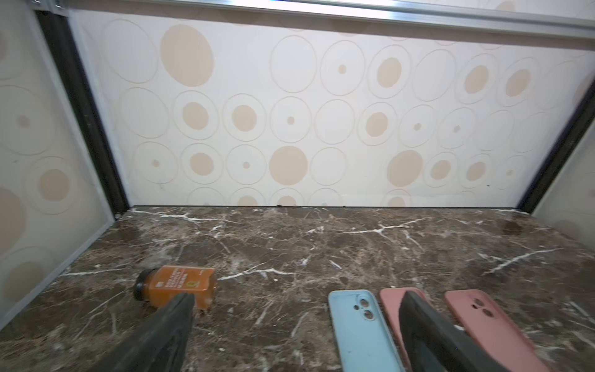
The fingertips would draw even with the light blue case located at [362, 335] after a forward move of 4.4 inches.
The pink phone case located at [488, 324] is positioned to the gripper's right.
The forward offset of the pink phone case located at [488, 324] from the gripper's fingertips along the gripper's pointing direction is 5.1 inches.
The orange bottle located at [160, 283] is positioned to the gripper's left.
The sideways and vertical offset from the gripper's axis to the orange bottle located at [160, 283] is 7.5 inches left and 6.4 inches down.
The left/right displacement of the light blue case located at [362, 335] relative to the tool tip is 3.8 inches right.
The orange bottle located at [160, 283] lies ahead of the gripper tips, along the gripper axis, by 5.8 inches.
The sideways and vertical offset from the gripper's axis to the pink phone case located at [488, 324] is 11.8 inches right and 9.1 inches down.
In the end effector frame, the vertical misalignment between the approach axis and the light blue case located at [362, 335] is 8.6 inches down.
